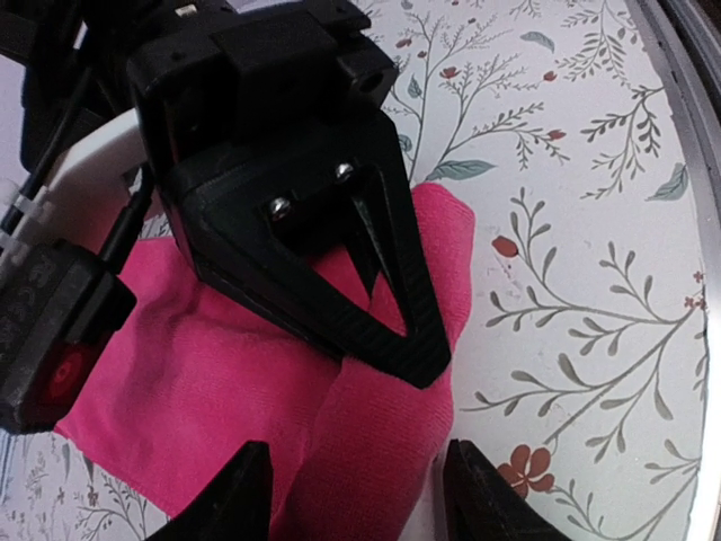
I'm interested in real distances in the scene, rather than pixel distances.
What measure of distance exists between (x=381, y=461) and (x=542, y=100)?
168 mm

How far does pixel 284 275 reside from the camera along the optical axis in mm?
90

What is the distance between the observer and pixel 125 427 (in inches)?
6.25

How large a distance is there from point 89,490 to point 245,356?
0.159m

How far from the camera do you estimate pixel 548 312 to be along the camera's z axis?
0.385 feet

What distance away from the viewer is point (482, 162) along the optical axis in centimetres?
15.7

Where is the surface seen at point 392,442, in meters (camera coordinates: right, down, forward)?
(0.010, 0.047, 0.094)

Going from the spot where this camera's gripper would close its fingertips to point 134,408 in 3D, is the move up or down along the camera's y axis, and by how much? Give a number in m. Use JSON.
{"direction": "down", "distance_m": 0.019}

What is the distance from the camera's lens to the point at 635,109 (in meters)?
0.134

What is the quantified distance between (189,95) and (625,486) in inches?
6.10

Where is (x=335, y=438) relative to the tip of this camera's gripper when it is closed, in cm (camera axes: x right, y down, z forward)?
(-0.6, -0.6, 0.2)

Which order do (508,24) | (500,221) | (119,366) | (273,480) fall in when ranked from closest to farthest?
1. (273,480)
2. (500,221)
3. (119,366)
4. (508,24)

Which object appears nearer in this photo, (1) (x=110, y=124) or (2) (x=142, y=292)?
(1) (x=110, y=124)

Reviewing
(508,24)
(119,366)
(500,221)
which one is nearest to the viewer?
(500,221)

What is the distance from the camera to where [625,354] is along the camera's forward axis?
99 millimetres

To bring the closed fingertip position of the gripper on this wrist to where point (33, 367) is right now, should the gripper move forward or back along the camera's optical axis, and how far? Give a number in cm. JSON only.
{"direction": "back", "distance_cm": 2.8}

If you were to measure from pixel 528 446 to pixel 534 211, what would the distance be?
3.36 inches

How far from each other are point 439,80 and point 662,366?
17.7 centimetres

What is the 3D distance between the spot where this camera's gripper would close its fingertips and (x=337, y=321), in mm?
38

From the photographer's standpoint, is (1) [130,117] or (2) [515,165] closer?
(1) [130,117]

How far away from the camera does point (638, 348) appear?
0.321ft

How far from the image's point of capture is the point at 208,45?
0.070 meters

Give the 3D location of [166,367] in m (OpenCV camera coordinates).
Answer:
(-0.088, 0.047, 0.159)

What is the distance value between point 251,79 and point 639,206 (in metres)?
0.137

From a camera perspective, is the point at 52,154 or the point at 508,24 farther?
the point at 508,24

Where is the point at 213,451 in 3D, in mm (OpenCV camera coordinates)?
(-57, 74, 133)

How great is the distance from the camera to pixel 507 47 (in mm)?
186
